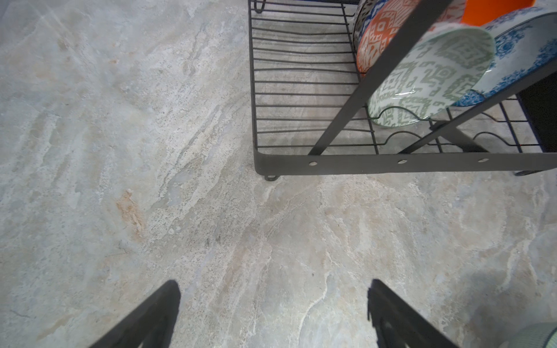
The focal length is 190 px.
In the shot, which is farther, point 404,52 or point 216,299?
point 216,299

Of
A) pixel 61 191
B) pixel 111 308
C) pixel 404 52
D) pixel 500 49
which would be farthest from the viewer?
pixel 500 49

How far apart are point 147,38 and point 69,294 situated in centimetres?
30.7

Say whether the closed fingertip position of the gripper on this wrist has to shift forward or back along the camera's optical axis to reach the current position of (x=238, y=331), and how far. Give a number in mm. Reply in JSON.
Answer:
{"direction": "forward", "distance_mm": 95}

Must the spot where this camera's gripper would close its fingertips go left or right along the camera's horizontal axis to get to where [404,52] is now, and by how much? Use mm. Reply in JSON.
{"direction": "right", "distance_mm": 58}

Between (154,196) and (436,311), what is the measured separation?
0.34 metres

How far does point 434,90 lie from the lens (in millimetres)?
252

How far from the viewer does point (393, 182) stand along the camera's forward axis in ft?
0.84

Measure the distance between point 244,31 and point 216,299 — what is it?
0.34 metres

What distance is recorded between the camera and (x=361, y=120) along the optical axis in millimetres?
277

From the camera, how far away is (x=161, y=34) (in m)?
0.28

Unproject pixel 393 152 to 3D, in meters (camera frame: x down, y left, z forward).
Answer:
(-0.032, -0.165, 0.270)

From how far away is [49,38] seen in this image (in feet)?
0.86

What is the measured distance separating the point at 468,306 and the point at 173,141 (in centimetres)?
38.8

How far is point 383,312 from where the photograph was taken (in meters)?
0.08

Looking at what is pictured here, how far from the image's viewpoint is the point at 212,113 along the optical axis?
0.26 m

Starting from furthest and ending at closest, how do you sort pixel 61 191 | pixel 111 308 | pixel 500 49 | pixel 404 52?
pixel 500 49
pixel 61 191
pixel 111 308
pixel 404 52

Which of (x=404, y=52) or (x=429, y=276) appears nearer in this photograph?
(x=404, y=52)

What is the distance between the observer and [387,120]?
0.891ft

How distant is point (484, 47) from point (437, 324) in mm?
270

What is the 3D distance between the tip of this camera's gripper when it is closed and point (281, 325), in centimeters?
13.5

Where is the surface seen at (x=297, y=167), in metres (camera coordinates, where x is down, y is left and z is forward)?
(-0.009, -0.023, 0.198)

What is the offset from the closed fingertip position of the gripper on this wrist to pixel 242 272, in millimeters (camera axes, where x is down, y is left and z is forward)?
(44, 34, 111)

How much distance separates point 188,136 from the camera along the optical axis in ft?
0.80

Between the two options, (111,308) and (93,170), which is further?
(93,170)

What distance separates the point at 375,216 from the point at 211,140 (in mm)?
223

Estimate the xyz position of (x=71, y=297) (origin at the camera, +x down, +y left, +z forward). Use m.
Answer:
(0.107, 0.193, 0.184)
